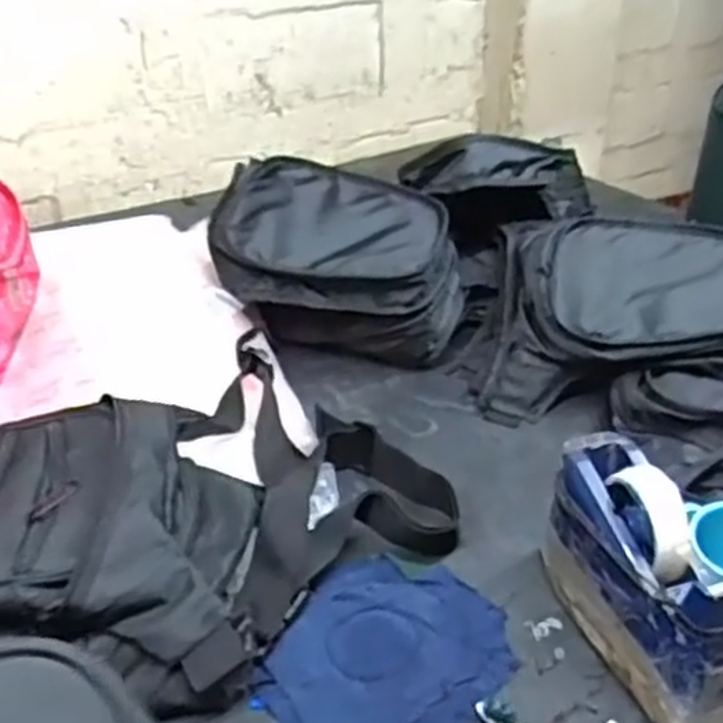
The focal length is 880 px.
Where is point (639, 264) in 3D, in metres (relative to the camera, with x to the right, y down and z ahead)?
(0.296, -0.102, 0.906)

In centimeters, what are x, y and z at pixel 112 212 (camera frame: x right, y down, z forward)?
(-35.0, -21.2, 135.0)

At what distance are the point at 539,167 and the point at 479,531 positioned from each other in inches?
19.12

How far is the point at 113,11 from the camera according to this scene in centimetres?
125.6

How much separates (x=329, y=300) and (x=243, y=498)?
0.994 ft

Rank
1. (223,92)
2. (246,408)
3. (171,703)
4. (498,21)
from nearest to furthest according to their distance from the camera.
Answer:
1. (171,703)
2. (246,408)
3. (223,92)
4. (498,21)

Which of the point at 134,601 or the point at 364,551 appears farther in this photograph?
the point at 364,551

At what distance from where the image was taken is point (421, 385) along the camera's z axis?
0.948 metres

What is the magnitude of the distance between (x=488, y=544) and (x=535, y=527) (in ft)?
0.154

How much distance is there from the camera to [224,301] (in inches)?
36.75

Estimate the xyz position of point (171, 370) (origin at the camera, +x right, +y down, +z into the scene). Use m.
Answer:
(-0.170, 0.010, 0.848)

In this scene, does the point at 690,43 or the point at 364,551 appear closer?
the point at 364,551

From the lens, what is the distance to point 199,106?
1.384 metres

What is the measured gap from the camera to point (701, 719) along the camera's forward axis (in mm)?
547

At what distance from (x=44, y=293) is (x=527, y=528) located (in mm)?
550

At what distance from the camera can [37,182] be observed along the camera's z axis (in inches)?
50.53

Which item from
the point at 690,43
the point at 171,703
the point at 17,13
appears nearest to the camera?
the point at 171,703

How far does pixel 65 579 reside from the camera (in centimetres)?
57.4

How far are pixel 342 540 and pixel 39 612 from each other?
0.215 metres

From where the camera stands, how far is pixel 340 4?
1.448 meters

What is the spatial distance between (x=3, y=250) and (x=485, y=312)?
1.633 ft

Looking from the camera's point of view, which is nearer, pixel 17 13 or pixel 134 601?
pixel 134 601

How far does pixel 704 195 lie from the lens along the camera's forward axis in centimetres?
112.6
